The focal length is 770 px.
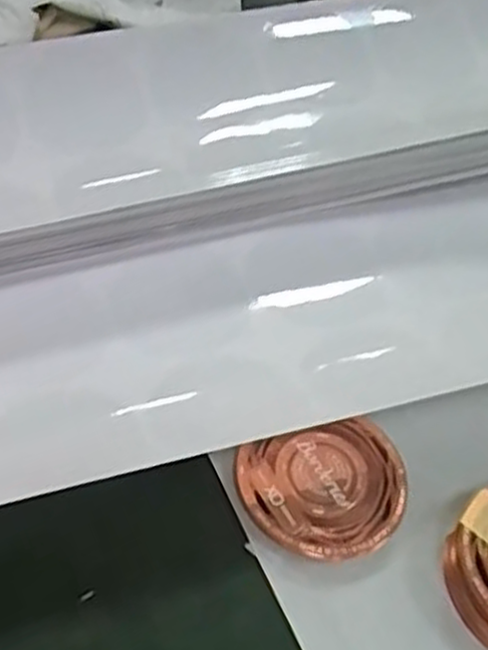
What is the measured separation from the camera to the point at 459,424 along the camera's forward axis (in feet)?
1.033

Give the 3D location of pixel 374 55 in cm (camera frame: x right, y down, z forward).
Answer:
(6.5, -13.7, 39.9)

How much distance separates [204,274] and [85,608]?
5.95 inches

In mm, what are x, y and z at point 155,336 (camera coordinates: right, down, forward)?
(-38, 5, 321)

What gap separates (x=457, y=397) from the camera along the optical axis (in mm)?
321

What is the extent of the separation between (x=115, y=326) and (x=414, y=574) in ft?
0.492

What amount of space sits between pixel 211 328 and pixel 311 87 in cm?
14.4

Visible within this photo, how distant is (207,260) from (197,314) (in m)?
0.028

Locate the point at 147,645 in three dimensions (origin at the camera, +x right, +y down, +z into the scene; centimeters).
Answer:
(-3.2, 10.4, 25.0)

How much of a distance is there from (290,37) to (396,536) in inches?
9.58

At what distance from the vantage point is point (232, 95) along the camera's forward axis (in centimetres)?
37.8

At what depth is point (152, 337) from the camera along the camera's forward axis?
0.321 metres

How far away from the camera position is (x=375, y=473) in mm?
288

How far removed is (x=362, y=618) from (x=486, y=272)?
0.171 meters

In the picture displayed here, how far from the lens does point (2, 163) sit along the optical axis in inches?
13.71

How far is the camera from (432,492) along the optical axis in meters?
0.295

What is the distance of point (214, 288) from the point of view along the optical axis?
34.1cm

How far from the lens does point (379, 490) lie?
11.21 inches
